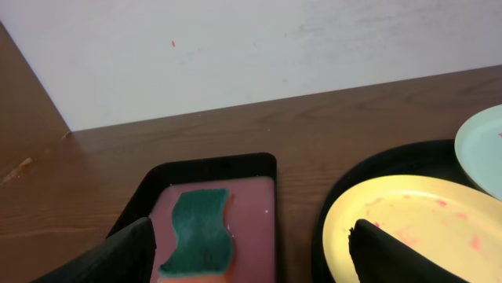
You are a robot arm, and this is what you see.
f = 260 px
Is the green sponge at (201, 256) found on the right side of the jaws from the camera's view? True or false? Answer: false
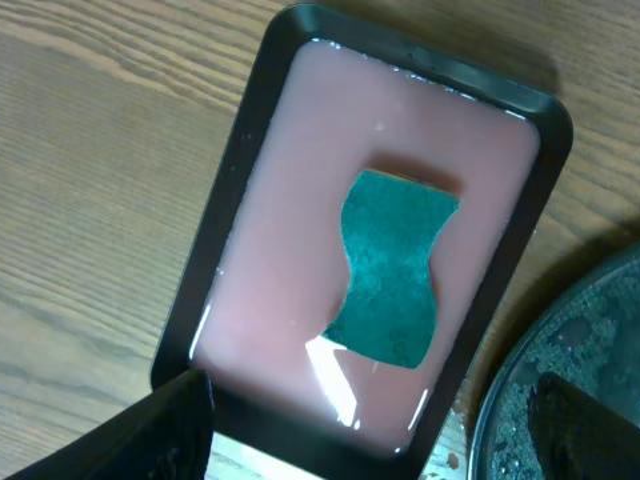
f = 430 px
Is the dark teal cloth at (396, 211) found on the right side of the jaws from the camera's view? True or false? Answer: true
